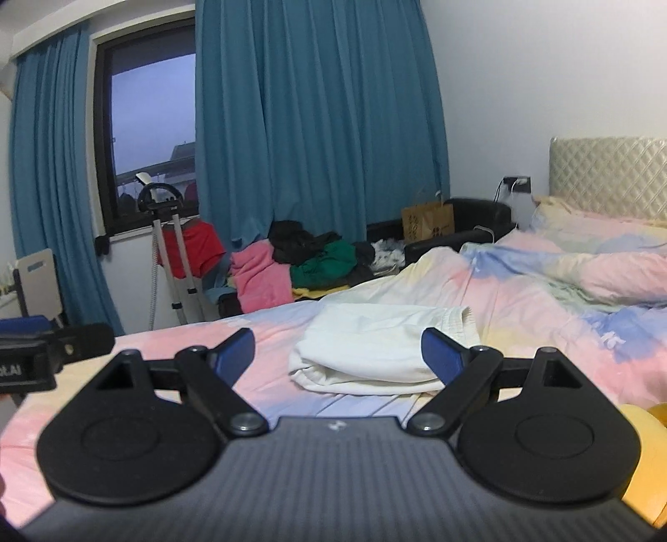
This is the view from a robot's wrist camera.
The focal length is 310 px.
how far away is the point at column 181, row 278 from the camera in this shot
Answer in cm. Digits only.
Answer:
145
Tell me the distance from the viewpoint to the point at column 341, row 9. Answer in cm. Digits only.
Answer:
157
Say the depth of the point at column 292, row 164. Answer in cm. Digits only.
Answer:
182
